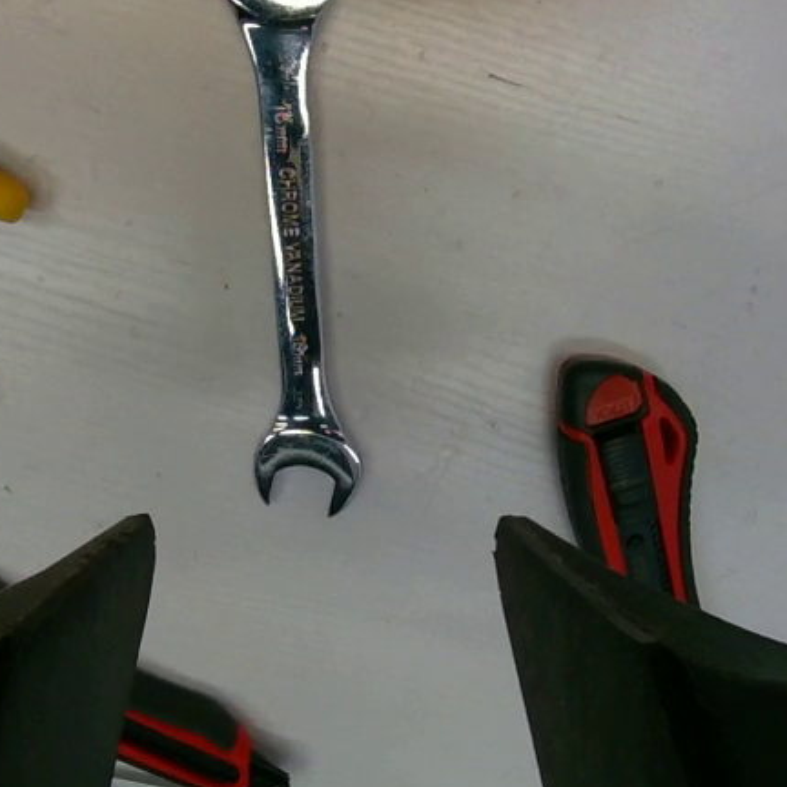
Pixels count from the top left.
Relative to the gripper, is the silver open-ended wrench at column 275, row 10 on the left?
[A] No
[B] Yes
B
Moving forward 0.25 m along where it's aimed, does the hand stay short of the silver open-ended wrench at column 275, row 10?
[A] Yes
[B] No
B
